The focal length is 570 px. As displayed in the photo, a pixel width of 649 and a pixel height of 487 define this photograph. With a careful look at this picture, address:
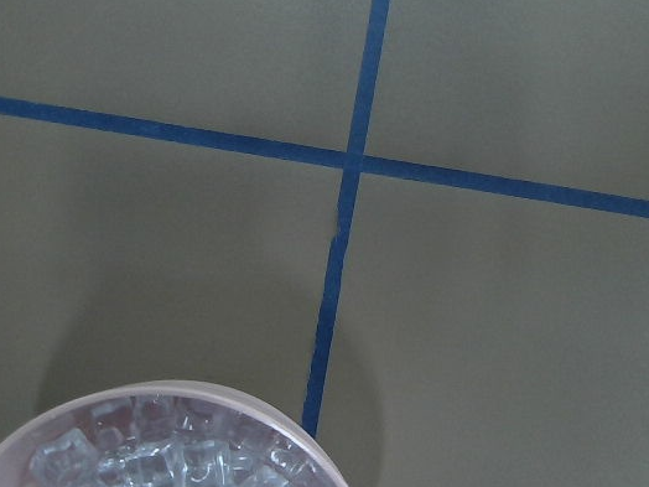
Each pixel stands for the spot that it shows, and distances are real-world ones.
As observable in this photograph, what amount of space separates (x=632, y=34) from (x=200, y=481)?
1.131 feet

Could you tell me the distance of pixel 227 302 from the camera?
34.3 centimetres

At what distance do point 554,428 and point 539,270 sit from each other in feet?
0.312

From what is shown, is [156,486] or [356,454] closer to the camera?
[156,486]

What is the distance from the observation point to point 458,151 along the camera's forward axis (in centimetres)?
34.0

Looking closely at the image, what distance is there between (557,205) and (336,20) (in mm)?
170

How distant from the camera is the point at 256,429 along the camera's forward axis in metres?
0.279

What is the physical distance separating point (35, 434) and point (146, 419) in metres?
0.054

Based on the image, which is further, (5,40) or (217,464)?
(5,40)

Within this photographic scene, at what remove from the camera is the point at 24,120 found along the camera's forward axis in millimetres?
336

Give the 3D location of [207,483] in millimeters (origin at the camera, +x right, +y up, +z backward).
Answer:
(-58, -119, -284)

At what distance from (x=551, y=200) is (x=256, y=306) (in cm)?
18.6

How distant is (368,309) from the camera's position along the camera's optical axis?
34.5cm

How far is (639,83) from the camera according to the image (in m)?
0.339

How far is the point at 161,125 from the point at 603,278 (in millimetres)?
278

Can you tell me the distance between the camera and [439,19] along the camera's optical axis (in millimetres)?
336

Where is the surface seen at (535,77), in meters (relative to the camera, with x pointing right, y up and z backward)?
(0.124, 0.097, -0.338)

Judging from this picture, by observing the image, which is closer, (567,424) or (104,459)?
(104,459)

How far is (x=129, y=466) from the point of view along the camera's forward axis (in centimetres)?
28.9

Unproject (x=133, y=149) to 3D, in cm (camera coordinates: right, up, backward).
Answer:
(-11.4, 5.6, -33.8)

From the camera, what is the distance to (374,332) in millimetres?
346
